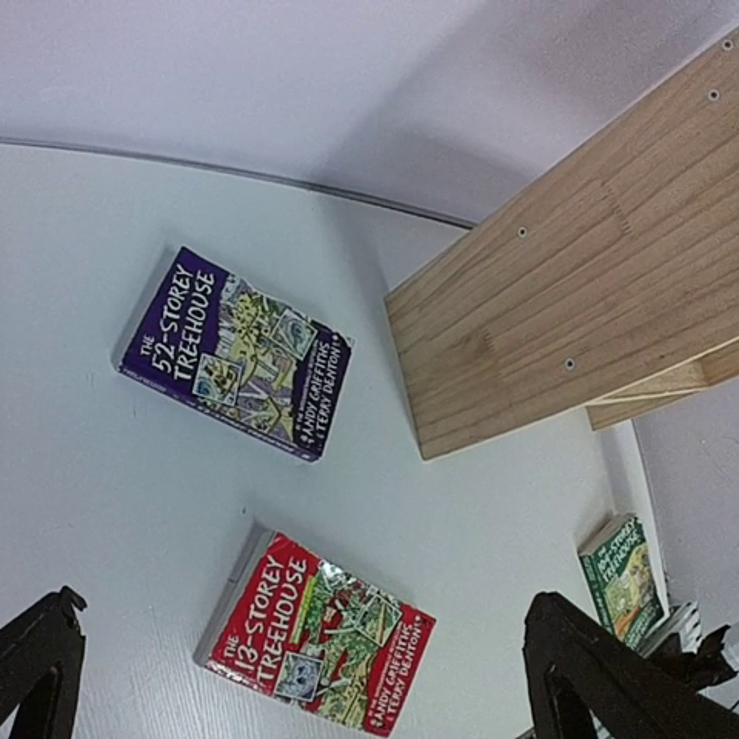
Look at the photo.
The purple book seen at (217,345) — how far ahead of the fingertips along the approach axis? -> 35.9 centimetres.
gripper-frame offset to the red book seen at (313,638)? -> Right: 0.3 centimetres, down: 29.6 centimetres and forward: 20.0 centimetres.
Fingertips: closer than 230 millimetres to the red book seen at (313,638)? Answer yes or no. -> No.
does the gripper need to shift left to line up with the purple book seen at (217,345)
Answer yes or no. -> Yes.
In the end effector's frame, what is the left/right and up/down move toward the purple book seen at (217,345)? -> Left: 8.2 centimetres and down: 9.8 centimetres.
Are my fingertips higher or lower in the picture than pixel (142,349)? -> Lower.
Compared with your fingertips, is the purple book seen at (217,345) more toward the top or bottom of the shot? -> Top.
